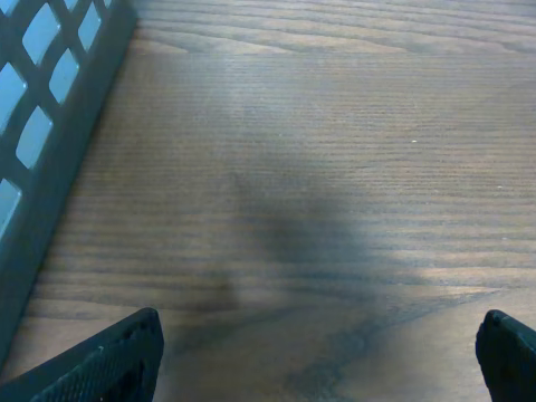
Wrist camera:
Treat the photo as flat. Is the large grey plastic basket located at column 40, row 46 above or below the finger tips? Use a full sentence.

The large grey plastic basket located at column 40, row 46 appears above the finger tips in the photo.

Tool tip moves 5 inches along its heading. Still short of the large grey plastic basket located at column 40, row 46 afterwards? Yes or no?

no

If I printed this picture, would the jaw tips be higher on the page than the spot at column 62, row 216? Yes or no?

No.

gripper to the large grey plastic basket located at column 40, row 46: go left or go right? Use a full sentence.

The large grey plastic basket located at column 40, row 46 is positioned to the gripper's left.

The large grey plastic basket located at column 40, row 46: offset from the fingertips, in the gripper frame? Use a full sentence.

The gripper should go 4.4 inches left, 2.5 inches up and 3.5 inches forward.

